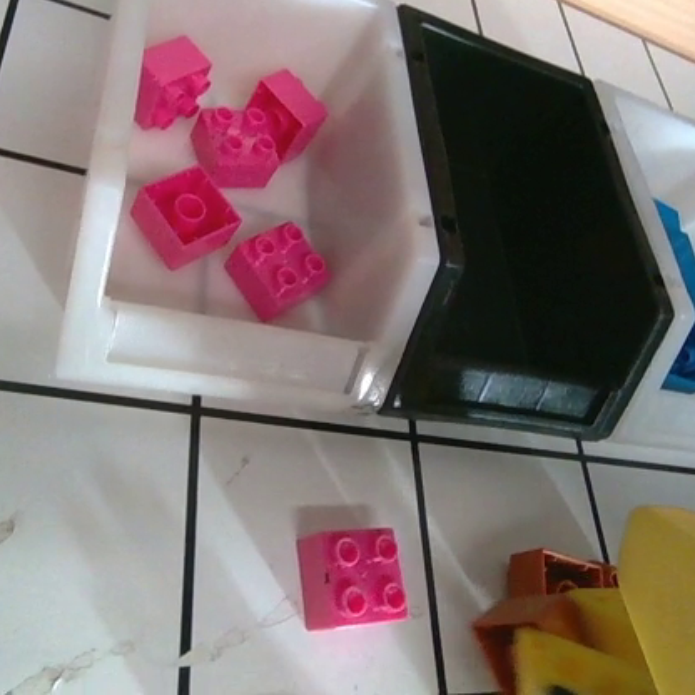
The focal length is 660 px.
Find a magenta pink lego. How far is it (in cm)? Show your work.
Pixel: (174, 77)
Opposite edges: (168, 126), (181, 37)
Apparent size = √((181 − 168)² + (126 − 37)²) = 90 px
Physical size ≈ 4.0 cm
Distance = focal length × physical size ÷ apparent size = 660 × 4.0 ÷ 90 = 29.3 cm
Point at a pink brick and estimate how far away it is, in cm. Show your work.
Pixel: (274, 268)
Opposite edges: (242, 291), (310, 246)
Apparent size = √((310 − 242)² + (291 − 246)²) = 82 px
Physical size ≈ 3.6 cm
Distance = focal length × physical size ÷ apparent size = 660 × 3.6 ÷ 82 = 29.0 cm
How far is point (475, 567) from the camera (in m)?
0.27
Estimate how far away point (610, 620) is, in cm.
21.8
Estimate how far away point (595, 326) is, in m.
0.30
